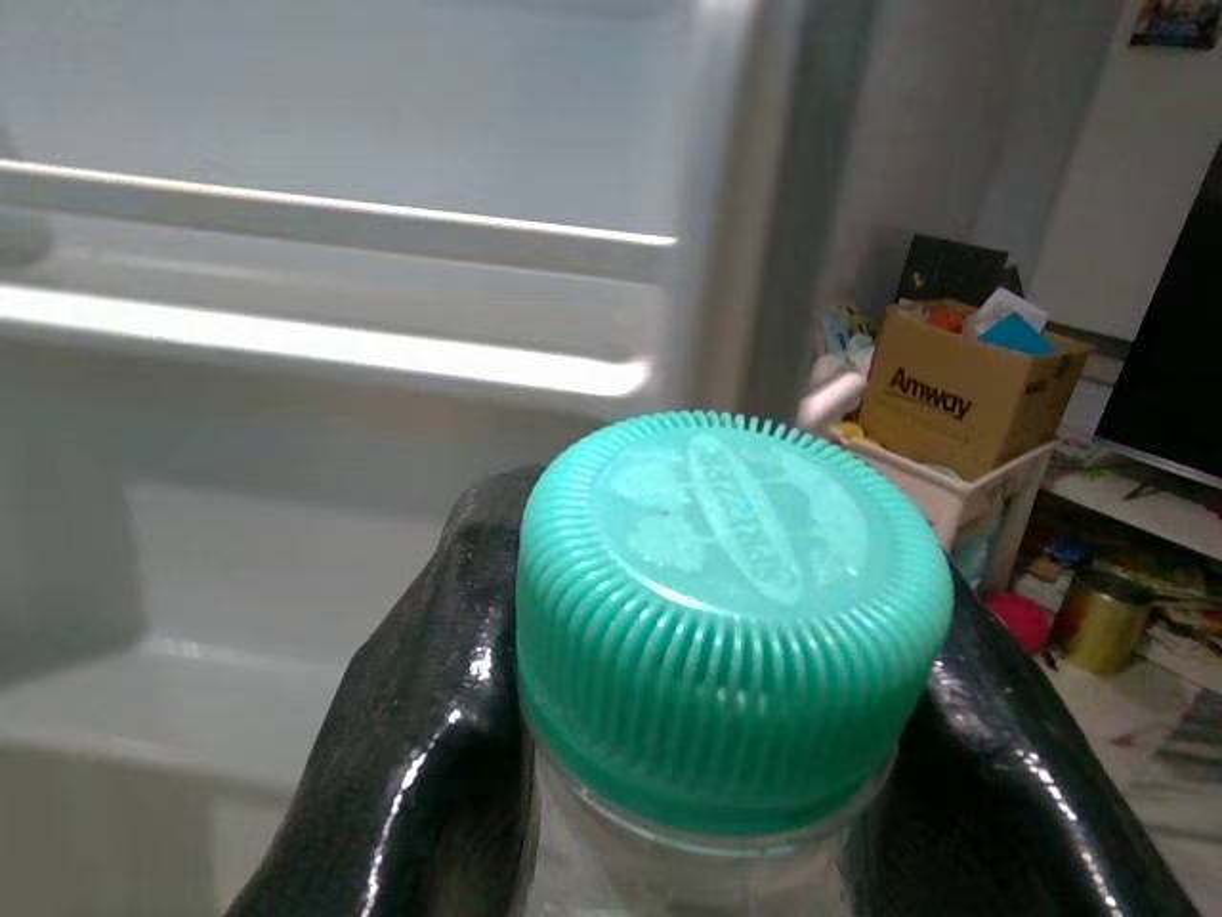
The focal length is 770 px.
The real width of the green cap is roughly 35 mm.
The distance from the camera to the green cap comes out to 57 mm.
